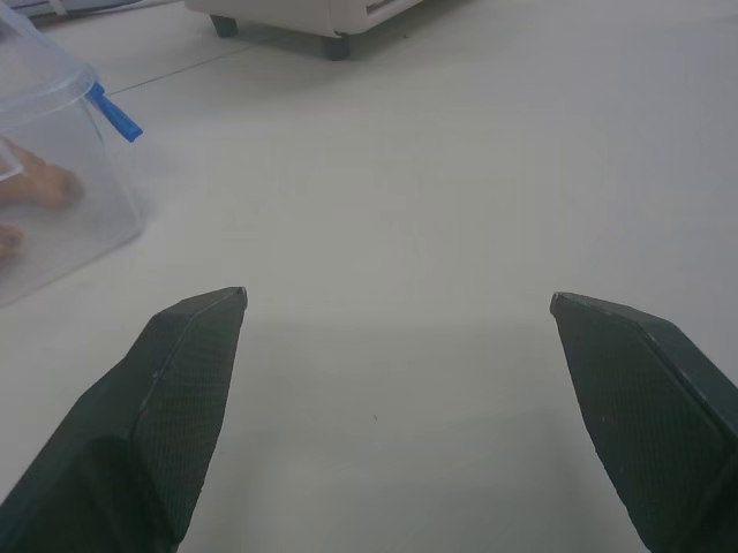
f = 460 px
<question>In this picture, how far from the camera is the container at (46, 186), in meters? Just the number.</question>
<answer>0.163</answer>
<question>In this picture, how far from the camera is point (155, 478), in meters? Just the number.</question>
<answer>0.061</answer>
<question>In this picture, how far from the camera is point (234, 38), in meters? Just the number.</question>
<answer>0.369</answer>
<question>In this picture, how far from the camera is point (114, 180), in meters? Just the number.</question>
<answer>0.176</answer>
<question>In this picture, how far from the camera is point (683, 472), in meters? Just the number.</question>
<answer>0.061</answer>
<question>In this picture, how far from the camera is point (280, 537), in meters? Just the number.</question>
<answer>0.098</answer>
